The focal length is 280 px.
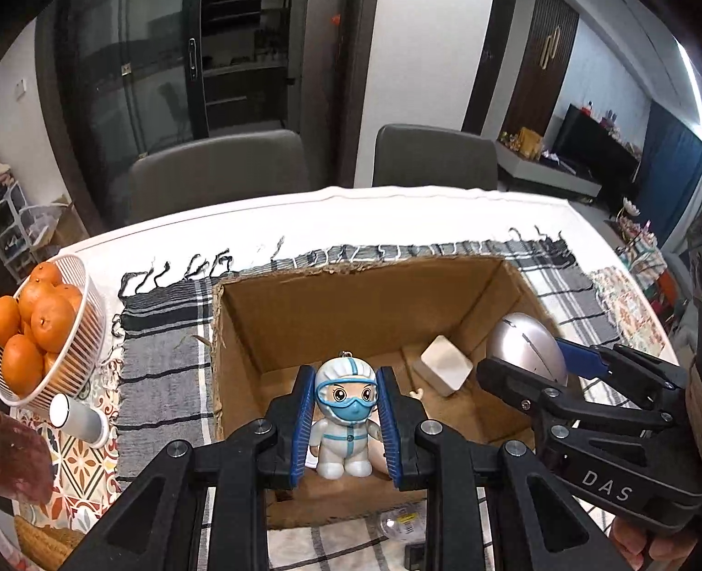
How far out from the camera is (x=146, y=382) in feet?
0.816

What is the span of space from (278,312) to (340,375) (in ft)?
0.355

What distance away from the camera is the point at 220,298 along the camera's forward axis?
0.161m

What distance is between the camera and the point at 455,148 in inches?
23.99

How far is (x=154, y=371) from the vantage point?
260 mm

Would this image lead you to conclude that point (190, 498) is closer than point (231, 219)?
Yes

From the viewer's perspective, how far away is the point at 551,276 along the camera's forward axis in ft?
1.464

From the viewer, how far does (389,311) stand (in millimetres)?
238

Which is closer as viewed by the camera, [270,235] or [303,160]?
[270,235]

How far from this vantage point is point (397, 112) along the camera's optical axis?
1.192 m

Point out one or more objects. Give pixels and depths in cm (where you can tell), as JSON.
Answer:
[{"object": "open cardboard box", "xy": [348, 308], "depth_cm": 21.9}, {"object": "white cylinder", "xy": [78, 418]}, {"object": "small white figurine", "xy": [345, 415], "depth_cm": 10.1}, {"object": "white block", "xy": [445, 370], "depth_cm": 26.7}]

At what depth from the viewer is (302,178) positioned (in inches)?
20.03

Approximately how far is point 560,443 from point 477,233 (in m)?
0.489

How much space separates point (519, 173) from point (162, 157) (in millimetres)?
2669

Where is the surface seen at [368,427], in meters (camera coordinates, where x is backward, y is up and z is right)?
(-0.109, -0.060, 0.008)

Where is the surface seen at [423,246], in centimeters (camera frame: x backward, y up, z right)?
(-44.1, 6.4, 11.6)

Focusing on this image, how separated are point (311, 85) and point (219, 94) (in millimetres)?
1929

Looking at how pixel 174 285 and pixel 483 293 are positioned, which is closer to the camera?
pixel 483 293
